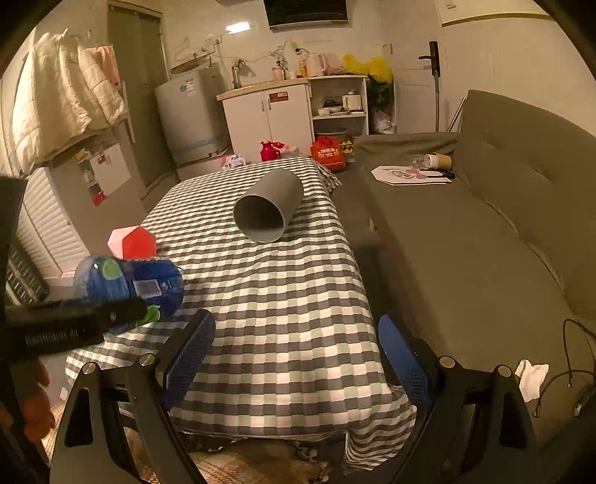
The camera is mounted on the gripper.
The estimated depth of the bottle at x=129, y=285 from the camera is 14.3 centimeters.
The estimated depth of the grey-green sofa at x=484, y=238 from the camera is 52.5 centimeters.
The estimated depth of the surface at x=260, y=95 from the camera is 156.0 centimeters.
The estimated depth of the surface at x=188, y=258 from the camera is 30.4 centimeters.
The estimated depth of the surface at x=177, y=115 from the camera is 151.9 centimeters.
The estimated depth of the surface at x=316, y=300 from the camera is 21.7 centimeters.
